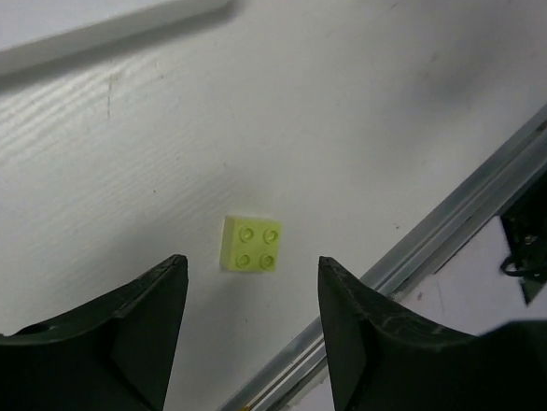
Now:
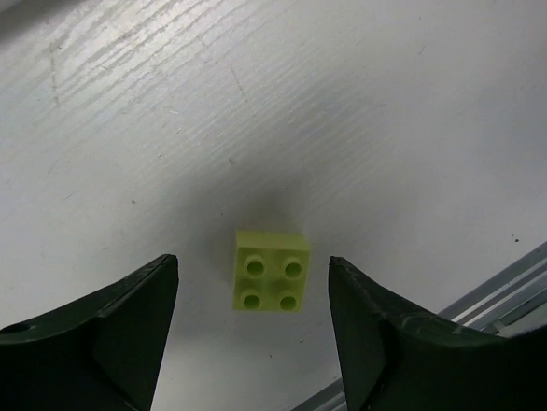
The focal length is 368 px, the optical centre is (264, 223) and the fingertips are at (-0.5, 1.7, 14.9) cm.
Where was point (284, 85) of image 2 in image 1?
[259, 116]
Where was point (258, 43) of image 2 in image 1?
[246, 87]
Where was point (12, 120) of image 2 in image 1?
[72, 125]
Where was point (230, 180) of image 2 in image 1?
[223, 178]
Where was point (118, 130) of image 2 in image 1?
[149, 138]
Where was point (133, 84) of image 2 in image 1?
[164, 107]
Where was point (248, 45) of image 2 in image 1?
[240, 88]
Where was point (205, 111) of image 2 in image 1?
[210, 129]
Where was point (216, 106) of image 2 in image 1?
[217, 126]
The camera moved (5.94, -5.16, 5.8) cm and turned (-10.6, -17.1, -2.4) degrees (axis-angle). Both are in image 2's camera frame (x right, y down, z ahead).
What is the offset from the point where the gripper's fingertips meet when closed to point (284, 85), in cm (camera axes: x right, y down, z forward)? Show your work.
Same point in image 1: (259, 116)
Lens distortion: small
Without the rotation = (259, 116) rotated by (10.6, 17.1, 2.4) degrees = (383, 32)
Shift in x = 383 - 284 = 99 px
Pixels from centre = 383 - 264 = 119 px
Depth = (focal length * move right - pixels from centre * move ahead) / shift = (368 * 5.94 - 119 * 5.8) / 99 = (2185.92 - 690.2) / 99 = 1495.72 / 99 = 15.1 cm
Right of the camera = (x - centre x) * depth / focal length = (284 - 264) * 15.1 / 368 = 0.8 cm
Down from the camera = (y - centre y) * depth / focal length = (85 - 223) * 15.1 / 368 = -5.7 cm
Offset = (right, down, depth) - fingertips = (0.8, -5.7, 15.1) - (-0.5, 1.7, 14.9) = (1.3, -7.4, 0.2) cm
Would the fingertips close on that exact spot? no
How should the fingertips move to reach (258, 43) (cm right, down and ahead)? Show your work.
Same point in image 1: (246, 87)
Lens distortion: small
Without the rotation = (246, 87) rotated by (10.6, 17.1, 2.4) degrees = (370, -2)
Shift in x = 370 - 258 = 112 px
Pixels from centre = 370 - 264 = 106 px
Depth = (focal length * move right - pixels from centre * move ahead) / shift = (368 * 5.94 - 106 * 5.8) / 112 = (2185.92 - 614.8) / 112 = 1571.12 / 112 = 14.0 cm
Right of the camera = (x - centre x) * depth / focal length = (258 - 264) * 14.0 / 368 = -0.2 cm
Down from the camera = (y - centre y) * depth / focal length = (43 - 223) * 14.0 / 368 = -6.8 cm
Offset = (right, down, depth) - fingertips = (-0.2, -6.8, 14.0) - (-0.5, 1.7, 14.9) = (0.3, -8.5, -0.9) cm
Would the fingertips close on that exact spot? no
